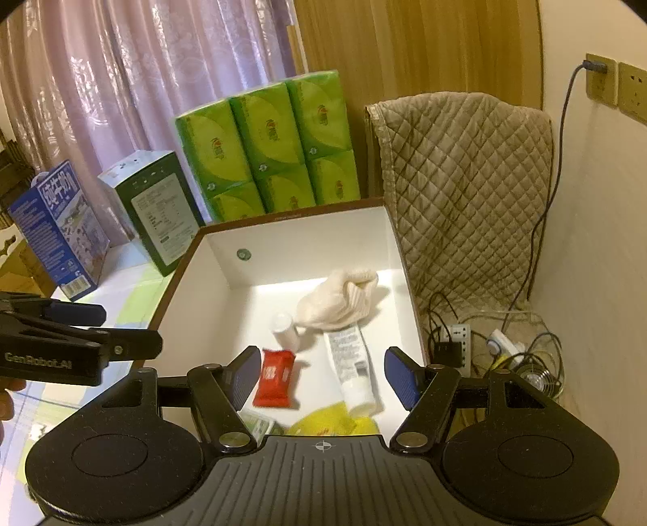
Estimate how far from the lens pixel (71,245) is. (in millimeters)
Roughly 479 mm
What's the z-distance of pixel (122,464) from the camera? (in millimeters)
Roughly 41 mm
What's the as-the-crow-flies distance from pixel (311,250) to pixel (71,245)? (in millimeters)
Roughly 531 mm
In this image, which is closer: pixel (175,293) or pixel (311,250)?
Pixel (175,293)
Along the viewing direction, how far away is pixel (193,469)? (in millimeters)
Roughly 45 mm
